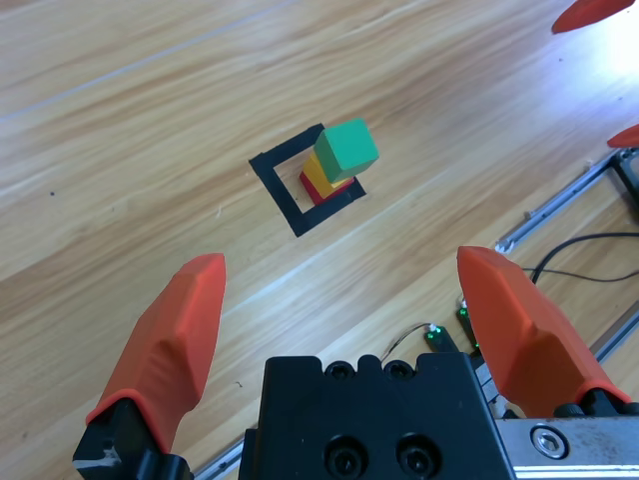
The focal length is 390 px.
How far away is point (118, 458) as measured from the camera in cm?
7.0

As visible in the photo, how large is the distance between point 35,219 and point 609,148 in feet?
2.473

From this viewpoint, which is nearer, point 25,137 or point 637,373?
point 25,137

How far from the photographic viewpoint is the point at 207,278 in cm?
11.4

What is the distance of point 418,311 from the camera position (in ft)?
1.527

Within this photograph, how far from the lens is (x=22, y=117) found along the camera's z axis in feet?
1.292

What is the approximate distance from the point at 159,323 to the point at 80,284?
1.140ft

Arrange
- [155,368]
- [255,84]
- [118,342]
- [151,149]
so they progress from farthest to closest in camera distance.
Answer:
[255,84] → [151,149] → [118,342] → [155,368]

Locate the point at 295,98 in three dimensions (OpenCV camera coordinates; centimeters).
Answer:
(-2.8, -17.4, 47.1)

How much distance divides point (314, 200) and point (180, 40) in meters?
0.240

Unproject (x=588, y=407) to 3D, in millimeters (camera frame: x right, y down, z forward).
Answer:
(55, 34, 80)

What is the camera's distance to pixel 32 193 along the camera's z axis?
38.5cm

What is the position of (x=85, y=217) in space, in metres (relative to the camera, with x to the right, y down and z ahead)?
(-0.235, -0.026, 0.393)

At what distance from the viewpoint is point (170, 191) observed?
418 millimetres

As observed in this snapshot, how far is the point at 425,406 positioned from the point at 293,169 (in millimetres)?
405

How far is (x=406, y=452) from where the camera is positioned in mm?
64

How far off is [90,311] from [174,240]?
10.4cm

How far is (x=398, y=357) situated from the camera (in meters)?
0.449

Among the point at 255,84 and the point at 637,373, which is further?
the point at 637,373

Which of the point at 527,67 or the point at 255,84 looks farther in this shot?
the point at 527,67

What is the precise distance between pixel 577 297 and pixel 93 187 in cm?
60.8

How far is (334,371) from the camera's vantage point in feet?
0.264

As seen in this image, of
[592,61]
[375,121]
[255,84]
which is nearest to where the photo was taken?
[255,84]
